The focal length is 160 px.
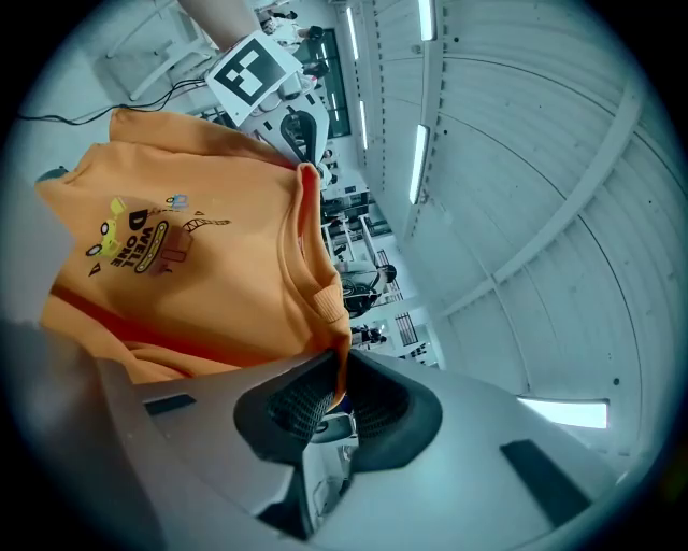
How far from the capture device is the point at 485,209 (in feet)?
4.516

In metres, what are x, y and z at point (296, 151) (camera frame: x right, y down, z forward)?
(-0.069, -0.173, 0.195)

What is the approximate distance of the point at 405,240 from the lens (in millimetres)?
3600

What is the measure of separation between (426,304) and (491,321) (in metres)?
1.345

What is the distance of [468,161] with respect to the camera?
4.454 feet

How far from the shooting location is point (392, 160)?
314.4 cm

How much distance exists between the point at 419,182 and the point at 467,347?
2.692 metres

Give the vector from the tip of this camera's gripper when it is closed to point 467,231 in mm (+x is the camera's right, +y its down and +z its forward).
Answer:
(1597, -574, 1664)

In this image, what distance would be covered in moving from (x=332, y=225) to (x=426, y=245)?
6.770ft

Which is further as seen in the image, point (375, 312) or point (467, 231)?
point (375, 312)

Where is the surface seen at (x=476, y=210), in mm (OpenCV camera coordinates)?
(1543, -719, 1506)

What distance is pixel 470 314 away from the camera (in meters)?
2.024

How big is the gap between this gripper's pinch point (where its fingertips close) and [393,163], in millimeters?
4068

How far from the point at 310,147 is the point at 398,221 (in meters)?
4.207

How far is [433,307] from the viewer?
283.4 centimetres

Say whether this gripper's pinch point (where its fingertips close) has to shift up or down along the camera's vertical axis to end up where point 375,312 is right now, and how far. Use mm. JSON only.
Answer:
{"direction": "down", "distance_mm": 725}

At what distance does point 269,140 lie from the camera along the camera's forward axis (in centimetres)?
16.1

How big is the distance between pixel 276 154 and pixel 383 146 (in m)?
4.356

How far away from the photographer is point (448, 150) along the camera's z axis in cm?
155.1

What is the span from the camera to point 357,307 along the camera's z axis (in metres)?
1.487

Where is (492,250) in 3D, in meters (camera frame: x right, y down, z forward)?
(1.662, -0.245, 1.426)

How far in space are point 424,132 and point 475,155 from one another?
2.060 feet
